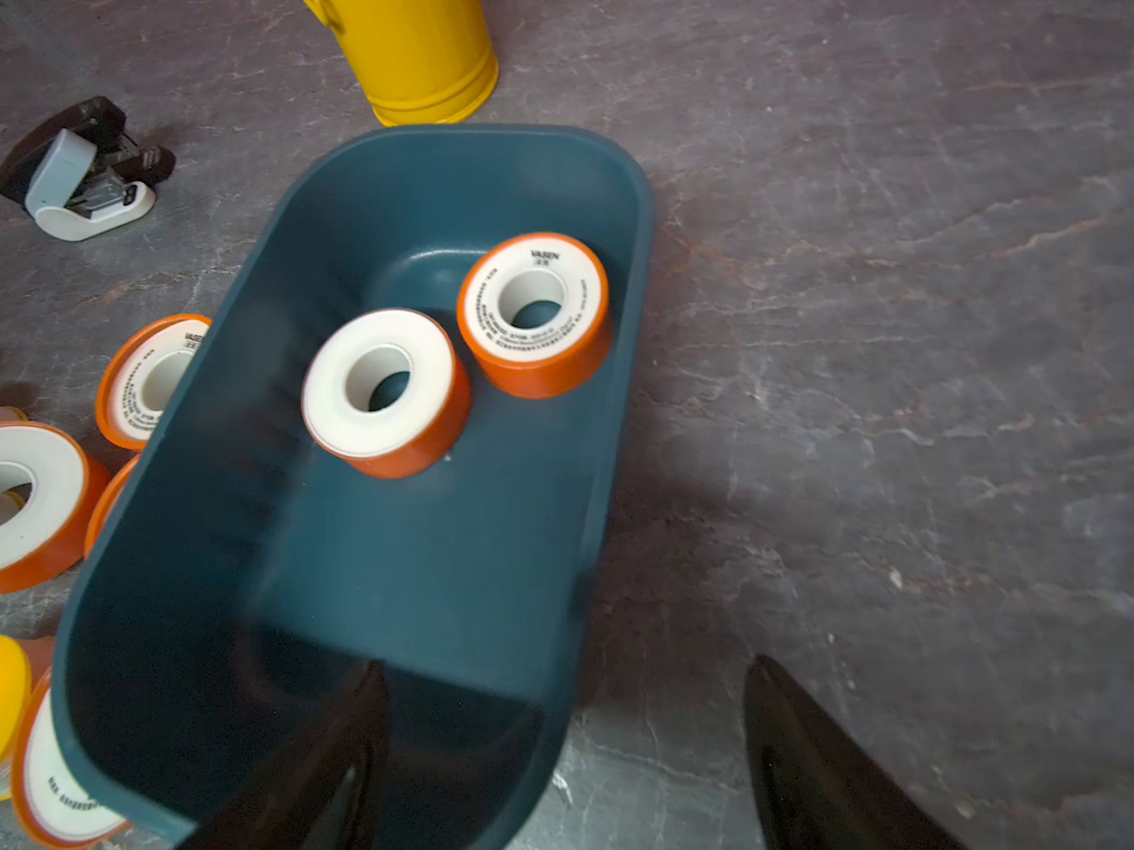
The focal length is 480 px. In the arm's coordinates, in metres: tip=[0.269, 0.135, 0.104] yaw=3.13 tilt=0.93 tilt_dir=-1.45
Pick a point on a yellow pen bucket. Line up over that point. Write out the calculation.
Yellow pen bucket: at (419, 45)
Going straight down, the gripper lands at: (581, 685)
Error right in the picture: about -0.090 m
Error up in the picture: about 0.301 m
Picture right, in the arm's axes = (cos(yaw), sin(yaw)) = (cos(3.13), sin(3.13)) = (-1.000, 0.012)
Picture up, in the arm's axes = (-sin(yaw), cos(yaw)) = (-0.012, -1.000)
Move = error right * picture right + error up * picture up = -0.090 * (-1.000, 0.012) + 0.301 * (-0.012, -1.000) = (0.086, -0.302) m
Goal = tip + move = (0.269, 0.135) + (0.086, -0.302) = (0.355, -0.167) m
Distance to move = sqrt(0.086^2 + (-0.302)^2) = 0.314 m
Lined up before moving (within 0.02 m)? 0.314 >= 0.02, so no
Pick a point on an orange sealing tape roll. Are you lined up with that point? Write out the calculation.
Orange sealing tape roll: at (541, 361)
Going straight down, the gripper lands at: (581, 685)
Error right in the picture: about -0.020 m
Error up in the picture: about 0.112 m
Picture right, in the arm's axes = (cos(yaw), sin(yaw)) = (cos(3.13), sin(3.13)) = (-1.000, 0.012)
Picture up, in the arm's axes = (-sin(yaw), cos(yaw)) = (-0.012, -1.000)
Move = error right * picture right + error up * picture up = -0.020 * (-1.000, 0.012) + 0.112 * (-0.012, -1.000) = (0.019, -0.112) m
Goal = tip + move = (0.269, 0.135) + (0.019, -0.112) = (0.288, 0.023) m
Distance to move = sqrt(0.019^2 + (-0.112)^2) = 0.114 m
Lined up (within 0.02 m)? 0.114 >= 0.02, so no
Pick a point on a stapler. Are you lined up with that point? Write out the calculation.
Stapler: at (79, 172)
Going straight down, the gripper lands at: (581, 685)
Error right in the picture: about -0.319 m
Error up in the picture: about 0.263 m
Picture right, in the arm's axes = (cos(yaw), sin(yaw)) = (cos(3.13), sin(3.13)) = (-1.000, 0.012)
Picture up, in the arm's axes = (-sin(yaw), cos(yaw)) = (-0.012, -1.000)
Move = error right * picture right + error up * picture up = -0.319 * (-1.000, 0.012) + 0.263 * (-0.012, -1.000) = (0.316, -0.267) m
Goal = tip + move = (0.269, 0.135) + (0.316, -0.267) = (0.585, -0.132) m
Distance to move = sqrt(0.316^2 + (-0.267)^2) = 0.414 m
Lined up (within 0.02 m)? 0.414 >= 0.02, so no
